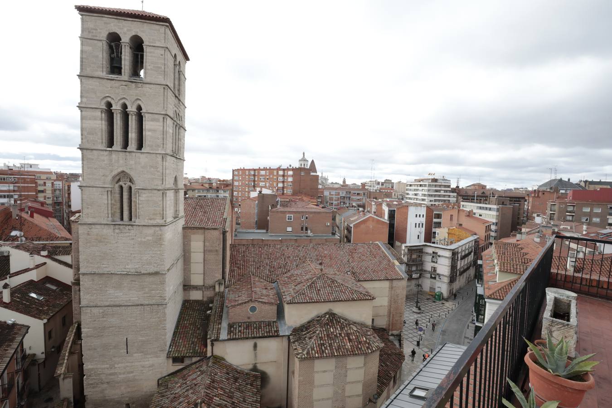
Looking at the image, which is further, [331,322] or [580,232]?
[580,232]

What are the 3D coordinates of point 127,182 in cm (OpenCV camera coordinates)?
(-855, -105, 1434)

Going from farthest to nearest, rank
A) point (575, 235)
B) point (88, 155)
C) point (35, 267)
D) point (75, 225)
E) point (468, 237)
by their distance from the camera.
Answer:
point (468, 237) > point (575, 235) > point (35, 267) > point (75, 225) > point (88, 155)

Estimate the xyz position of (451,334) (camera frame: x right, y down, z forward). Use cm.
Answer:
(1350, 1207, 2780)

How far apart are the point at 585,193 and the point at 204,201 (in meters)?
67.3

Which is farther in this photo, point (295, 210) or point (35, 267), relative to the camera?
point (295, 210)

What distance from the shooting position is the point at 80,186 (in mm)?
13750

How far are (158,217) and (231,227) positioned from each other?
12.3m

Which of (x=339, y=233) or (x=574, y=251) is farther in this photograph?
(x=339, y=233)

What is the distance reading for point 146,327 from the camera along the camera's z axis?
14492 millimetres

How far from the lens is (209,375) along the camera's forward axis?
1319 cm

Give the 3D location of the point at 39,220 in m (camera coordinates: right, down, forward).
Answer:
(-32.56, 1.97, 36.69)

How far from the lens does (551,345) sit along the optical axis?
3574 mm

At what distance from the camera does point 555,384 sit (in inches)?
130

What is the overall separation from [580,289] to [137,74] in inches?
761

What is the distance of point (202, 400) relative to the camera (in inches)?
452

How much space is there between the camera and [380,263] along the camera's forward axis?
72.4 ft

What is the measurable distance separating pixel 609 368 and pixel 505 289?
12584 mm

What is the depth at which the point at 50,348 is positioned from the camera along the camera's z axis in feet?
61.5

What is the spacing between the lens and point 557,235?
7.96 metres

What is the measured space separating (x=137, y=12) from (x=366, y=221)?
31.8 metres

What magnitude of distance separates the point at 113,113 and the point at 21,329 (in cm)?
1267

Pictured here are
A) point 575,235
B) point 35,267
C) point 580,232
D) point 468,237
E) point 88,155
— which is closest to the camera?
point 88,155
